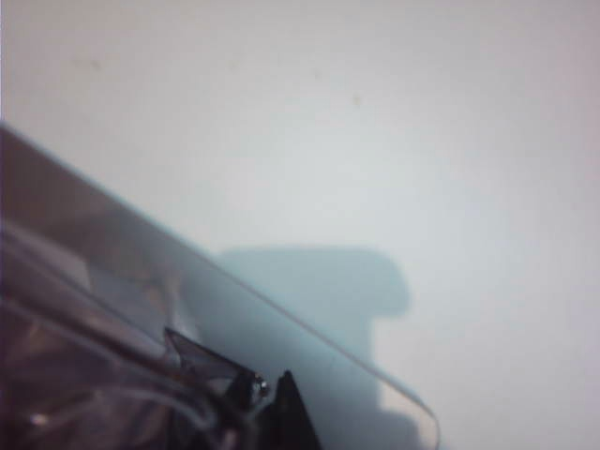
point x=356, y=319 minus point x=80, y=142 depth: -25 millimeters
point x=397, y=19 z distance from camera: 208 millimeters
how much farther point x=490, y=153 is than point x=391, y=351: 25 millimeters
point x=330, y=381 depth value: 140 millimeters
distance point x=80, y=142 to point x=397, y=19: 159 millimeters
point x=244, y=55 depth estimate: 203 millimeters
